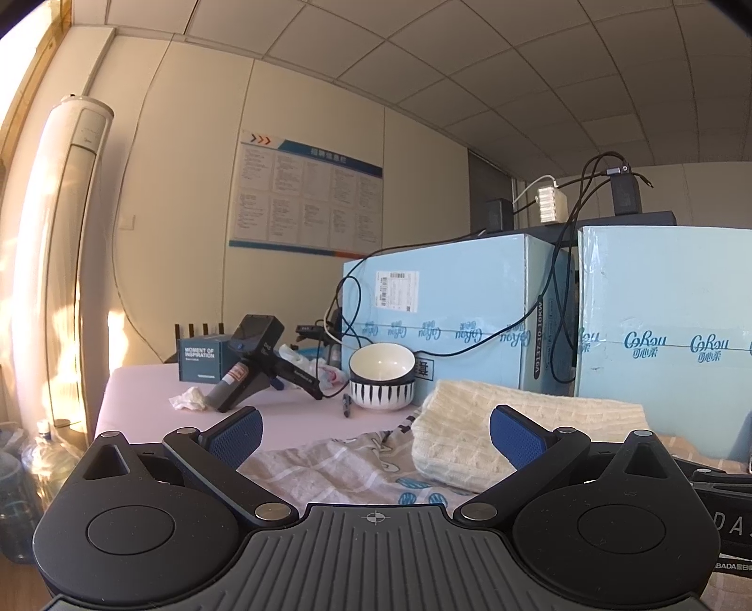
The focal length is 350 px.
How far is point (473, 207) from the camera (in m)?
3.387
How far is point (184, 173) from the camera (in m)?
1.698
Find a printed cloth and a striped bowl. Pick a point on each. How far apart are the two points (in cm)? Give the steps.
Printed cloth: pixel (339, 466), depth: about 30.4 cm
Striped bowl: pixel (381, 375), depth: about 59.7 cm
Offset in the image plane: about 6.0 cm
Depth offset = 59.7 - 30.4 = 29.3 cm
Total distance = sqrt(offset in the image plane^2 + depth offset^2) = sqrt(6.0^2 + 29.3^2) = 29.9 cm
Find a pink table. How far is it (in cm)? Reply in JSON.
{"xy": [140, 390], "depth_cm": 56.9}
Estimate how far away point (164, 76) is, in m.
1.493
